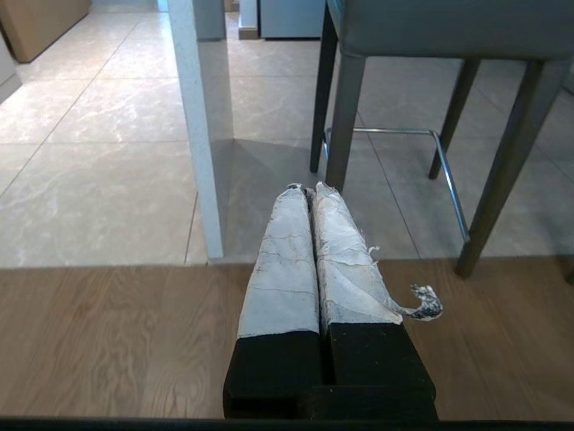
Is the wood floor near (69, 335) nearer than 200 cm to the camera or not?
Yes
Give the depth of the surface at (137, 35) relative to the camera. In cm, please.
226.1 cm from the camera.
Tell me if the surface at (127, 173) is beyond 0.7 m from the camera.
Yes
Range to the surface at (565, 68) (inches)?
24.7 in.
